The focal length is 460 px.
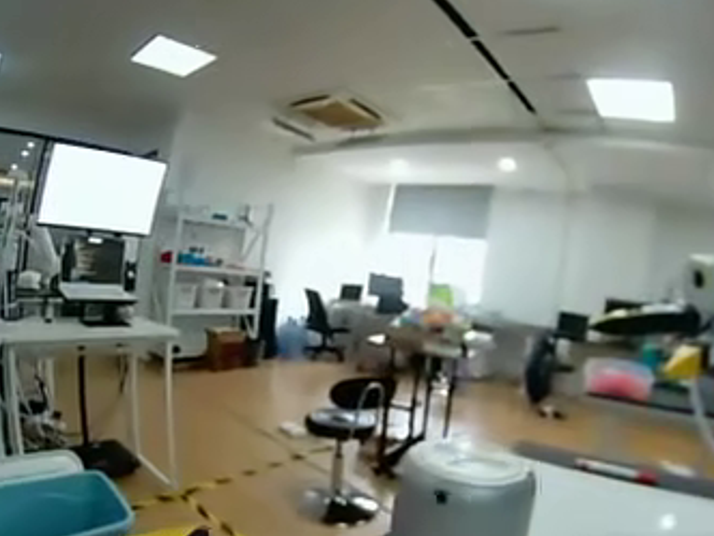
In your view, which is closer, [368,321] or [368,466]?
[368,466]

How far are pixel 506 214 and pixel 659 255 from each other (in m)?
1.771

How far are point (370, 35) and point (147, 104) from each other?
271.9 centimetres

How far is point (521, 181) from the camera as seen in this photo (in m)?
4.895

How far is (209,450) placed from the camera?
2.362 metres

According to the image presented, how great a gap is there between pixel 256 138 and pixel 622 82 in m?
3.874

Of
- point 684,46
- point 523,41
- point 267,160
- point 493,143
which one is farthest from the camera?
point 267,160

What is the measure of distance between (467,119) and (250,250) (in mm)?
2738

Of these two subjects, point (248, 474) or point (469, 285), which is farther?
point (469, 285)

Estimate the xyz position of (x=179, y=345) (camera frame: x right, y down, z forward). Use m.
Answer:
(-1.850, 0.704, 4.391)

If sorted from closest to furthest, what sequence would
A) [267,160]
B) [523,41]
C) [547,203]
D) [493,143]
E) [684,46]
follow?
1. [684,46]
2. [523,41]
3. [493,143]
4. [547,203]
5. [267,160]

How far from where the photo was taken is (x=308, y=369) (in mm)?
4716

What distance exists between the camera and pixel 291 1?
2442 millimetres

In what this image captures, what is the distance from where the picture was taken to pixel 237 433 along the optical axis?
8.865ft

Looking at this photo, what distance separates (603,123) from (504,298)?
2268 millimetres

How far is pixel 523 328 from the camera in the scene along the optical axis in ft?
15.248

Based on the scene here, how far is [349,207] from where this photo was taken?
6064mm

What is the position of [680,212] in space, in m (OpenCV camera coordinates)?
(3.225, -0.702, 3.798)

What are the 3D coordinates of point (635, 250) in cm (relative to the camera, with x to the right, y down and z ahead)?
(279.9, -25.5, 403.7)

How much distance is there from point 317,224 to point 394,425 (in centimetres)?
336.6

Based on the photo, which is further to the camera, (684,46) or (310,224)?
(310,224)

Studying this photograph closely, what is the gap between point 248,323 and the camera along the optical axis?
4934mm

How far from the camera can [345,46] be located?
2.960 metres
